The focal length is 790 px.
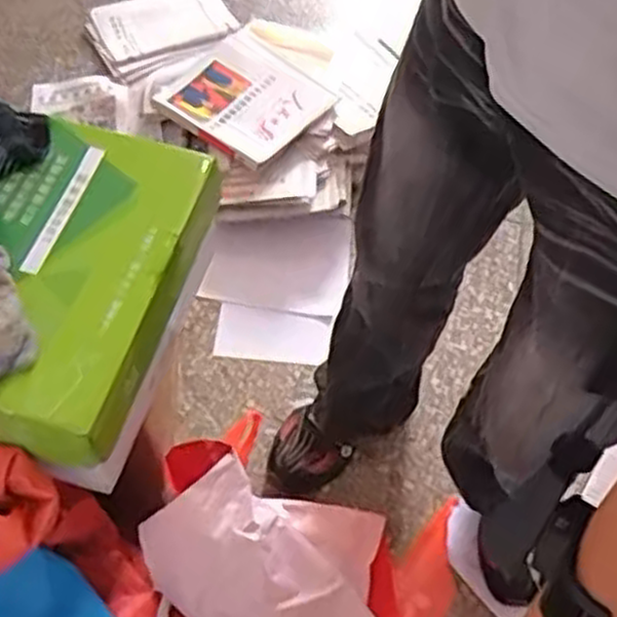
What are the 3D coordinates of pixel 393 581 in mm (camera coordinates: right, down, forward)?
(109, 346, 1043)

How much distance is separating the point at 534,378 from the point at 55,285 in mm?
428

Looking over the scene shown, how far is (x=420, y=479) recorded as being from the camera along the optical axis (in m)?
1.182

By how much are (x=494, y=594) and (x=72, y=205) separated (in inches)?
29.06

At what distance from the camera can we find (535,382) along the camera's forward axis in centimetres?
65.4

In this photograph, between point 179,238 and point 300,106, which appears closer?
point 179,238

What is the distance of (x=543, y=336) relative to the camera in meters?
0.621

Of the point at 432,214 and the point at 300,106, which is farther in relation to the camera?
the point at 300,106

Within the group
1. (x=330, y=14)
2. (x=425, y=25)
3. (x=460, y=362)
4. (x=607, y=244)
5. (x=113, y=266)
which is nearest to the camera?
(x=607, y=244)

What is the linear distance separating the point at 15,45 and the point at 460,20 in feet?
4.379

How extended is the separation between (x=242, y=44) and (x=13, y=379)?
99.6 centimetres

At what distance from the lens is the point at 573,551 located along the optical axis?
0.425m

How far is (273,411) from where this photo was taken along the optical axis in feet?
4.049

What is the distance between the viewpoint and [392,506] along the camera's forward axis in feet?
3.836

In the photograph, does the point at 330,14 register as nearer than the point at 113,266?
No

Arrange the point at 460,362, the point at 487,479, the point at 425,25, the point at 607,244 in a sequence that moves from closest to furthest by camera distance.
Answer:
the point at 607,244 < the point at 425,25 < the point at 487,479 < the point at 460,362

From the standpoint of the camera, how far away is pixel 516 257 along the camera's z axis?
1363 mm

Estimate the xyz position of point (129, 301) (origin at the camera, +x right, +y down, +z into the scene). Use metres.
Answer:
(-0.159, -0.007, 0.701)

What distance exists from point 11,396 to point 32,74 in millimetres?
1166

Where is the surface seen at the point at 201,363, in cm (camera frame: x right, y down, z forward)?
(-17.1, 8.7, 127.3)

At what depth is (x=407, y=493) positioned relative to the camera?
117.8 centimetres

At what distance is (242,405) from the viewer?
4.063 feet

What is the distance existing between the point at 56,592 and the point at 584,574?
0.553 metres
